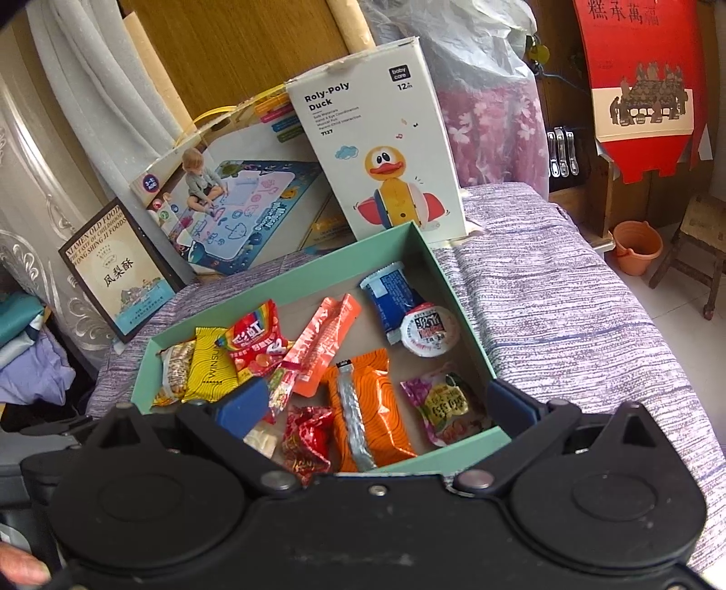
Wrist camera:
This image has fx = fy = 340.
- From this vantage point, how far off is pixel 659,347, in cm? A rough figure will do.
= 23
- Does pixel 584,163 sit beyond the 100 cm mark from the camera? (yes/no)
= No.
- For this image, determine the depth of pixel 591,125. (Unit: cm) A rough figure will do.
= 54
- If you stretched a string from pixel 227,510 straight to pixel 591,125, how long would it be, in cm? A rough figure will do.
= 80
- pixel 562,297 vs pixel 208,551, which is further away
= pixel 562,297
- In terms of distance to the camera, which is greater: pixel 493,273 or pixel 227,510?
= pixel 493,273
